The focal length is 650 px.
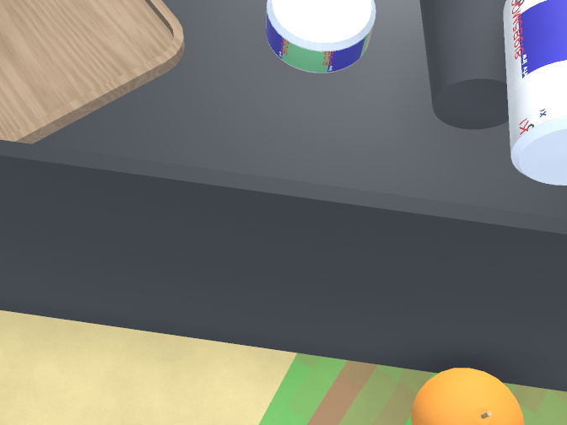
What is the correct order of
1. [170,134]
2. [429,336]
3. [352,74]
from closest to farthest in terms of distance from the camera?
1. [429,336]
2. [170,134]
3. [352,74]

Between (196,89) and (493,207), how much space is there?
240 mm

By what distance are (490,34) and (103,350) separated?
0.331 metres

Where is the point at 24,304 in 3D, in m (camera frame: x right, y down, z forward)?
(-0.162, 0.058, 0.403)

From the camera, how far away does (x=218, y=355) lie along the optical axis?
1.374 feet

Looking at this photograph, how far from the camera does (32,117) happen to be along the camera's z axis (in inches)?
16.05

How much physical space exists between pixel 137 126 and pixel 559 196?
0.317 metres

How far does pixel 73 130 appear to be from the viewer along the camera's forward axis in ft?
1.580

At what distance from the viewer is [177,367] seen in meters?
0.414

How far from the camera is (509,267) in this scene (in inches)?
10.04

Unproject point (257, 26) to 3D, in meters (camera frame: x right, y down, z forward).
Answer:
(-0.021, -0.153, 0.533)

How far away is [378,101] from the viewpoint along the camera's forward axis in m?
0.507

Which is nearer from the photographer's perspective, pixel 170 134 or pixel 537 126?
pixel 537 126

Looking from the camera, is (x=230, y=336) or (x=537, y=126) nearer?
(x=537, y=126)

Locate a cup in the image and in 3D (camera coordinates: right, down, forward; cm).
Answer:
[467,61], at (12.3, -10.1, 43.9)

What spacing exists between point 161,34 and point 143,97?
0.224ft

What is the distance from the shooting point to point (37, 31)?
0.435m

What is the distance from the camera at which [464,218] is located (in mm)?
224
